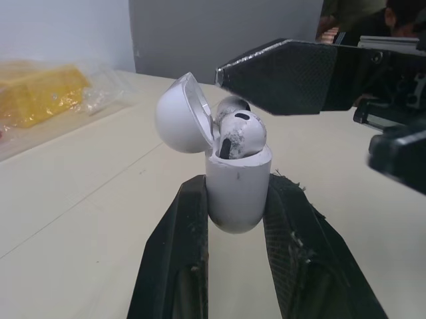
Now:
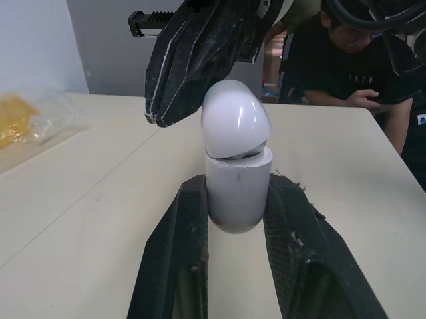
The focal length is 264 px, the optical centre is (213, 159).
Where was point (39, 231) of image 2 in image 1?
[88, 193]
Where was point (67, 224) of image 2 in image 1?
[113, 191]
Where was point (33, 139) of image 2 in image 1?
[86, 109]
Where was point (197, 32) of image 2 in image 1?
moved
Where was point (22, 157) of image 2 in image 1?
[75, 125]
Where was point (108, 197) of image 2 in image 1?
[151, 171]
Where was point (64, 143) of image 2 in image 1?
[113, 117]
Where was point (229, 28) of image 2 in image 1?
moved
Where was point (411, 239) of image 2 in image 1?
out of view
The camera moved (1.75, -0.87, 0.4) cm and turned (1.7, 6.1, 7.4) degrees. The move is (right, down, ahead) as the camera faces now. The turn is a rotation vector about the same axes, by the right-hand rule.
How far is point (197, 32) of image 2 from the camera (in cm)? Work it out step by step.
In image 1: it moved, so can't triangulate
Depth: about 8.9 cm
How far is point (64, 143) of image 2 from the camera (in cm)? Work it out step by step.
In image 1: (113, 117)
Lens distortion: small
Without the rotation = (113, 117) rotated by (-1.7, -6.1, -7.4) degrees = (76, 139)
Disparity in x = 76 - 64 = 12 px
Pixels from centre = 76 - 213 = -137 px
Depth = (focal length * move right - pixels from centre * move ahead) / disparity = (264 * 1.75 - (-137) * 0.4) / 12 = (462 - (-54.8)) / 12 = 516.8 / 12 = 43.1 cm
